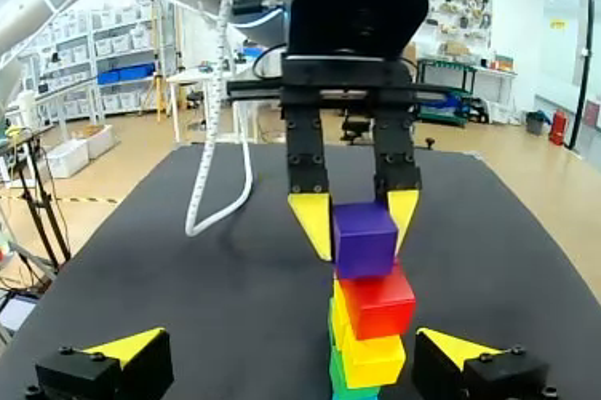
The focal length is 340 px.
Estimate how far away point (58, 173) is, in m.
2.39
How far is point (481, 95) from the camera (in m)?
4.03
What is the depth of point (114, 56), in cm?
377.4
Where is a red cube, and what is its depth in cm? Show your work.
Position in the image: (381, 303)
Edge pixels: (348, 312), (413, 295)
Span in the image = √((413 - 348)² + (312 - 295)²) = 67 px
Actual span ≈ 3.6 cm
Depth = focal length · actual span / span in the image = 340 · 3.6 / 67 = 18.3 cm
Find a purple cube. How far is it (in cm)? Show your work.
Position in the image: (363, 226)
Edge pixels: (363, 204), (367, 276)
Span in the image = √((367 - 363)² + (276 - 204)²) = 72 px
Actual span ≈ 3.8 cm
Depth = focal length · actual span / span in the image = 340 · 3.8 / 72 = 17.9 cm
